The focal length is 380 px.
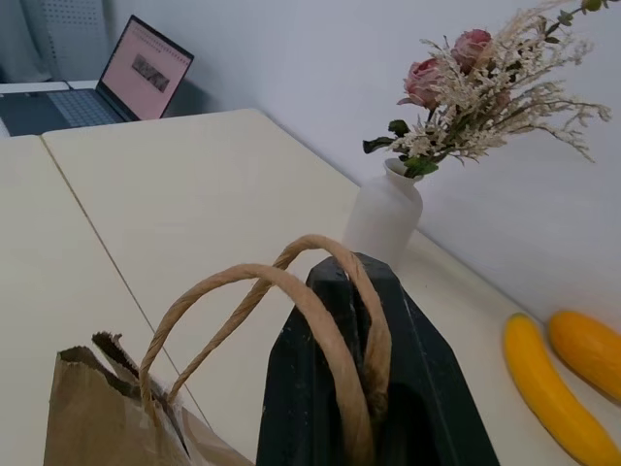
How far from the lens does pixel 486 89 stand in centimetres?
29.3

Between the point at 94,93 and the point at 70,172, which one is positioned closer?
the point at 70,172

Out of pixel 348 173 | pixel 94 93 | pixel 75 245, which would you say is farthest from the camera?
pixel 94 93

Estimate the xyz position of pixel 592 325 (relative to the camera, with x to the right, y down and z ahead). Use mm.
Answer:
(319, 103, 421)

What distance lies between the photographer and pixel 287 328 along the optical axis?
0.222 feet

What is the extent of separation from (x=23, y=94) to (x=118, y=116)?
0.241 m

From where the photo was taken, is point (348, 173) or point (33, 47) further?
point (33, 47)

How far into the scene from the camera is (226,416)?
0.291m

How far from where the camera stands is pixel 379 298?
0.070 m

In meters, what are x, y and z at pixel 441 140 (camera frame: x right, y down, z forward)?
(0.116, -0.080, 0.328)

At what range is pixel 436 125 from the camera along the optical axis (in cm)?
32.9

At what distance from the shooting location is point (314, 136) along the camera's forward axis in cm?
72.0

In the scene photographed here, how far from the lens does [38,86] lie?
957mm

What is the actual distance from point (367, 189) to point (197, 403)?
276 millimetres

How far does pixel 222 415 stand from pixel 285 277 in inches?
10.50

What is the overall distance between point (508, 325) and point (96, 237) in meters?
0.484

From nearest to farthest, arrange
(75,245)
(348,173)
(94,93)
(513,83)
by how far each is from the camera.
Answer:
(513,83) < (75,245) < (348,173) < (94,93)

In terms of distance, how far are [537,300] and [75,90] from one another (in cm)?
111.9

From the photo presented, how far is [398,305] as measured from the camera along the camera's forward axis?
6.8 cm

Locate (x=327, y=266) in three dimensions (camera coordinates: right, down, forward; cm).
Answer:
(0.4, 0.7, 7.5)

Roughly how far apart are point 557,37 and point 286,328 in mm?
308

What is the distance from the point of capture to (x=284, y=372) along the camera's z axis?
0.203ft
